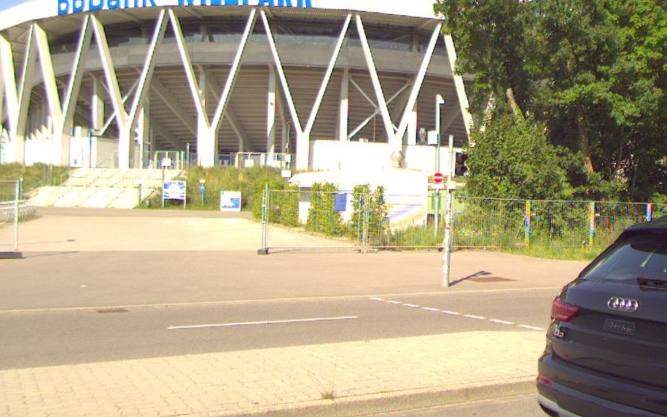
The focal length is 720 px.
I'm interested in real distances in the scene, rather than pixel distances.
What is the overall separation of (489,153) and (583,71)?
5.19 meters

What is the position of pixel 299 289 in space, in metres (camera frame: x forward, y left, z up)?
(15.01, 0.67, -1.61)

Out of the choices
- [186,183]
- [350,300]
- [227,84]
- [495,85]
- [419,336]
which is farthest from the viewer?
[227,84]

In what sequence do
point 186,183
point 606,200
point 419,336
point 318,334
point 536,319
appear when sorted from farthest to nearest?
point 186,183 → point 606,200 → point 318,334 → point 419,336 → point 536,319

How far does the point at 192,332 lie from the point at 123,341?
0.87 meters

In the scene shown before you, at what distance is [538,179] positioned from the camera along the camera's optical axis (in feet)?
96.5

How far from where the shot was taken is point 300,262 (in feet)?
65.6

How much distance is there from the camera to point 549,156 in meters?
29.0

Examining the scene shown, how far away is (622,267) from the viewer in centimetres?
392

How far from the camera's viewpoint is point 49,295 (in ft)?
43.9

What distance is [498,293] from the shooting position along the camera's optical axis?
1444 centimetres

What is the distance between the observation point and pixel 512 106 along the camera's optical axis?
3489 centimetres

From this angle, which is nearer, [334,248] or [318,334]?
[318,334]

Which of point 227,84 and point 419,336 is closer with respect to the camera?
point 419,336

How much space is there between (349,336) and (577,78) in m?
25.7

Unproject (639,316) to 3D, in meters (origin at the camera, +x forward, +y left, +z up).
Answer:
(3.62, -1.61, -0.54)

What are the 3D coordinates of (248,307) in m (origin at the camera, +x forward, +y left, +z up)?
(12.35, 1.42, -1.61)

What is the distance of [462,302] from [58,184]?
6245 centimetres

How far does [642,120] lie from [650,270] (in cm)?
3367

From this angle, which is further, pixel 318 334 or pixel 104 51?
pixel 104 51

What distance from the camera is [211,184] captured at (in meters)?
66.0

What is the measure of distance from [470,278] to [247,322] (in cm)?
859

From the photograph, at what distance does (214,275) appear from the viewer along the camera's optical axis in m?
16.7
